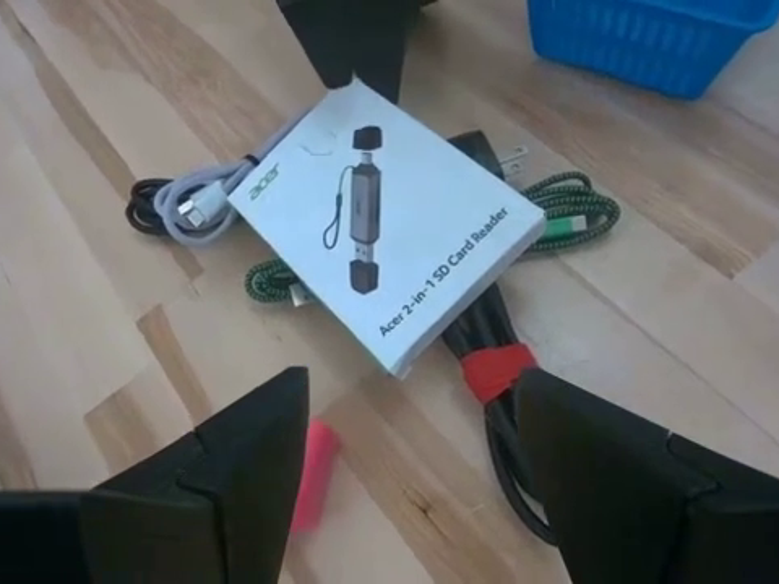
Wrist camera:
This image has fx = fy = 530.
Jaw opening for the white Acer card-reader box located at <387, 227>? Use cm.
approx. 8.3 centimeters
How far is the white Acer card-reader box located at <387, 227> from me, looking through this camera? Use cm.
approx. 21.5 centimeters
